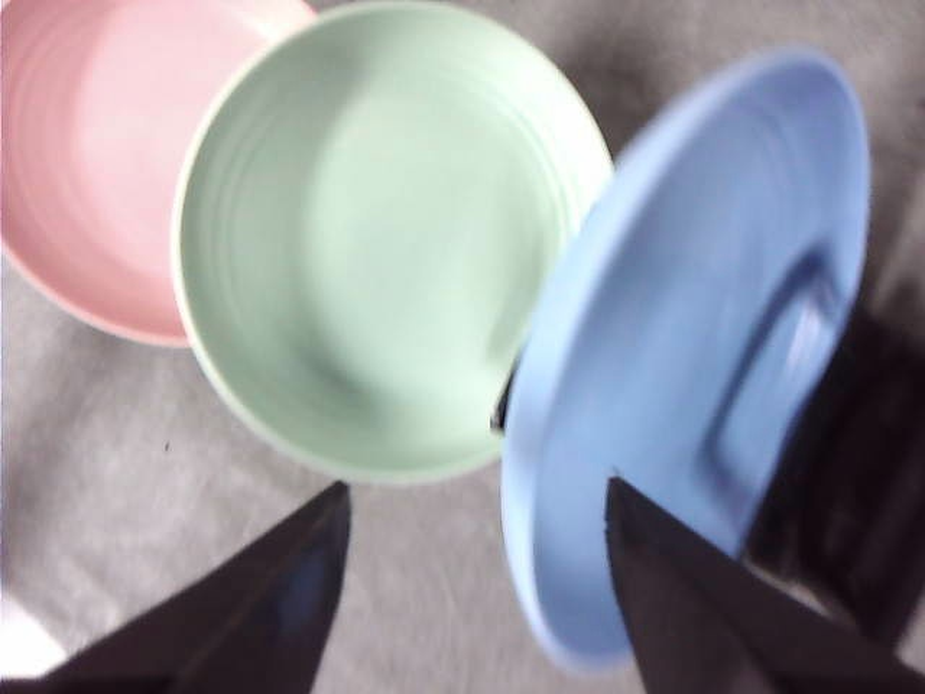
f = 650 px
**how much left or right till im lined up with the green plate at (393,177)**
Left: 3.6 centimeters

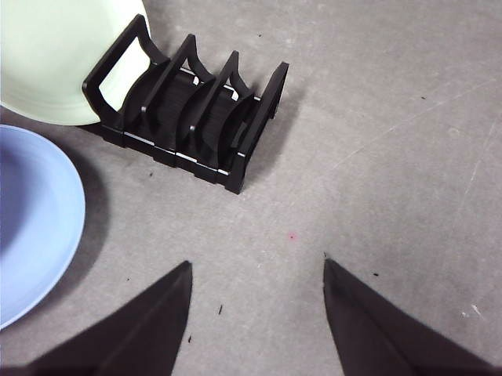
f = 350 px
**how much left or right till im lined up with the blue plate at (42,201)**
Left: 20.4 centimeters

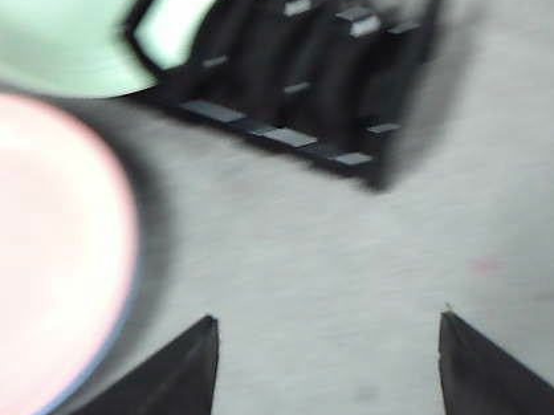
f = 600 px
**how much left or right till im lined up with the pink plate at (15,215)**
Left: 18.7 centimeters

